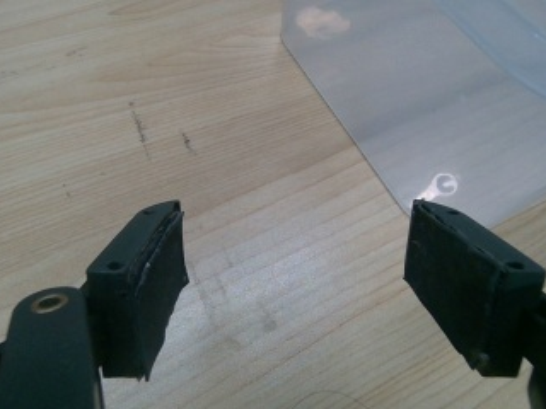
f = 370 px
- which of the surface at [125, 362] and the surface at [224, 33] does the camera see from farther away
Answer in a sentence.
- From the camera's viewpoint, the farther of the surface at [125, 362] and the surface at [224, 33] is the surface at [224, 33].
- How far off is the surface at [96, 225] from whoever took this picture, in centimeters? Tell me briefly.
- The surface at [96, 225] is at a depth of 16.9 centimeters.
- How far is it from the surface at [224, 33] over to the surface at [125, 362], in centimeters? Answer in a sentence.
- The 3D distance between the surface at [224, 33] and the surface at [125, 362] comes to 21.2 centimeters.
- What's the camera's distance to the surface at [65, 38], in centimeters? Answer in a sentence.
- The camera sees the surface at [65, 38] at a depth of 22.3 centimeters.
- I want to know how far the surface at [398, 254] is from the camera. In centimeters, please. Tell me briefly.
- The depth of the surface at [398, 254] is 17.2 centimeters.
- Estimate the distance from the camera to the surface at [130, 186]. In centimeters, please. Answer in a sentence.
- In camera coordinates, the surface at [130, 186] has a depth of 18.0 centimeters.
